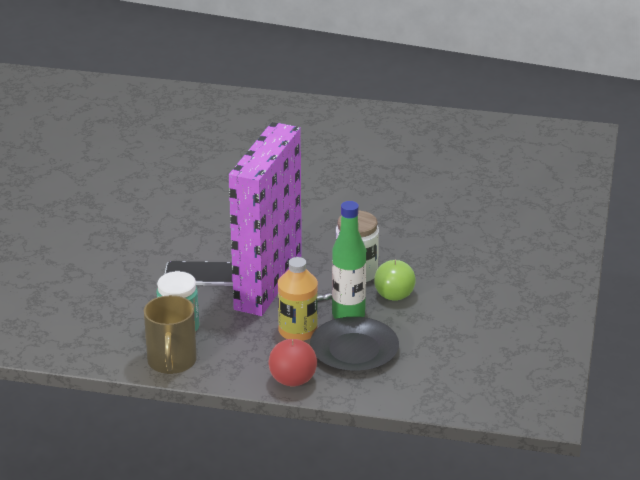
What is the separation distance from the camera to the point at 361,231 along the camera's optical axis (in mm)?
2998

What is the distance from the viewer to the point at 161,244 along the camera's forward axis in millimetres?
3174

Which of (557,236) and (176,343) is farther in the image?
(557,236)

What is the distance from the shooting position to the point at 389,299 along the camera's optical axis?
9.864 ft

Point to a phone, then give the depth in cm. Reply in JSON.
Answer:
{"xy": [204, 272], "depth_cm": 308.1}

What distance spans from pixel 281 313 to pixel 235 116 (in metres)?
0.802

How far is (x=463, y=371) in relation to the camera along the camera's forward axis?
2846 mm

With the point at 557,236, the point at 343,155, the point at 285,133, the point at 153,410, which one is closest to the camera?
the point at 285,133

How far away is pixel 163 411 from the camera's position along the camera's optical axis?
382.6cm

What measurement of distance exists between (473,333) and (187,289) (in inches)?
20.25

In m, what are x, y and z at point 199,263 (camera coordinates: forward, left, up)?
(3.106, 0.227, -0.044)

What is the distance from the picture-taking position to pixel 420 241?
318.2 centimetres

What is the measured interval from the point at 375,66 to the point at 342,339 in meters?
2.448

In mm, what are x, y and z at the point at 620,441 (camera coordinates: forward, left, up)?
(3736, -681, -456)

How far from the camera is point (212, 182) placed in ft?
11.034

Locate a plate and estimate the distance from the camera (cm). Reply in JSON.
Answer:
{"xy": [354, 343], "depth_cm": 290.6}

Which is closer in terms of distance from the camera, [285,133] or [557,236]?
[285,133]

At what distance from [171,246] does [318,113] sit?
591 millimetres

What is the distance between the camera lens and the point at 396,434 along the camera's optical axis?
375.7 cm
